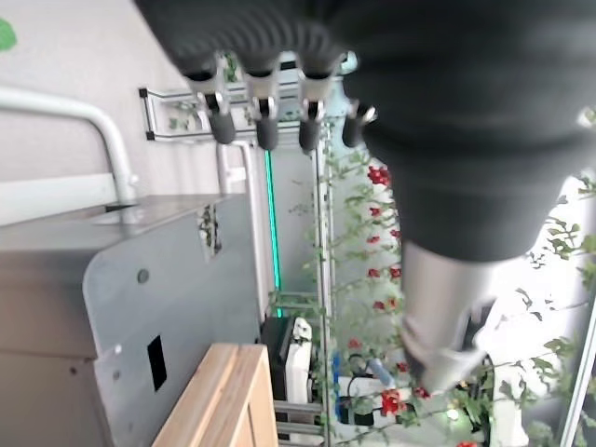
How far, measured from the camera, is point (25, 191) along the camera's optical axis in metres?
0.644

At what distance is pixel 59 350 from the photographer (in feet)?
1.266

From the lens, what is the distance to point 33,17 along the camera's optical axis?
2.138 feet

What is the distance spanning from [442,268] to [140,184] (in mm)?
1146

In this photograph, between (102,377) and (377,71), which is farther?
(102,377)

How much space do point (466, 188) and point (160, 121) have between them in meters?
1.279

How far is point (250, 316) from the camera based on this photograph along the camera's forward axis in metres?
0.975

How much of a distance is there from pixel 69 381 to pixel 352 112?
49.2 cm

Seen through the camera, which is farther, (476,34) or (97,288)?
(97,288)

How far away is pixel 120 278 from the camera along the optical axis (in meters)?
0.421

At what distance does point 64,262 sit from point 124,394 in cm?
20.8

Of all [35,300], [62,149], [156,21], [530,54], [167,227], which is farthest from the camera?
[62,149]

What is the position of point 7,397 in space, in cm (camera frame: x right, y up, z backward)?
(-42.1, -22.3, -40.6)

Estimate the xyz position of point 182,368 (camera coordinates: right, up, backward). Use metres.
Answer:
(-0.243, -0.256, -0.585)

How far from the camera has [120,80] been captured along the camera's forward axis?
3.038ft

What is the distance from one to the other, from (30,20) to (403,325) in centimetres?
100.0

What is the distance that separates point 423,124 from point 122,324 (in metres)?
0.486

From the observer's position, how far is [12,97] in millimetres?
593

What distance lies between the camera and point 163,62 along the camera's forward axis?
1.132 m

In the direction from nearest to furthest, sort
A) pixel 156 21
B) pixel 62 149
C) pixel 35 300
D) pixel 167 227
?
pixel 156 21
pixel 35 300
pixel 167 227
pixel 62 149

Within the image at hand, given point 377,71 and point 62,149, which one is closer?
point 377,71

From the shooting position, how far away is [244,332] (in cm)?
92.5

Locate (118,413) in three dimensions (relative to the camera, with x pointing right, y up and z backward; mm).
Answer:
(-265, -246, -416)
